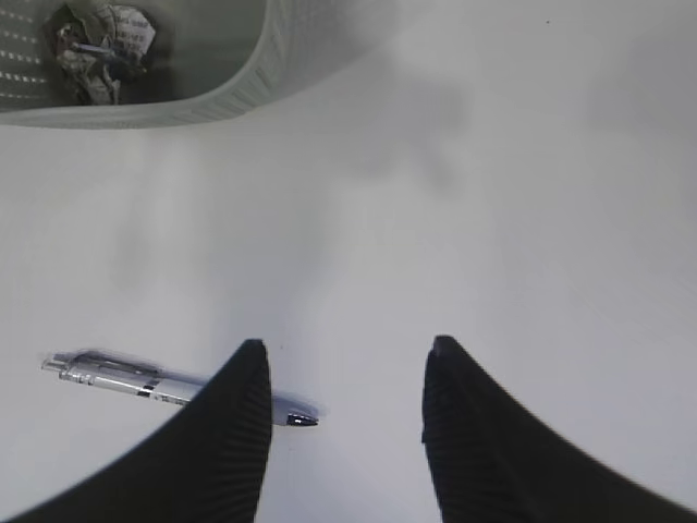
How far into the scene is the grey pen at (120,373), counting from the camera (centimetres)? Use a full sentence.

The grey pen at (120,373) sits 28.5 cm from the camera.

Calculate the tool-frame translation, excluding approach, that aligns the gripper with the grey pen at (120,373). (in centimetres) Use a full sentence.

To line the gripper up with the grey pen at (120,373) in its own frame, it should move 11.7 cm to the left and 10.9 cm down.

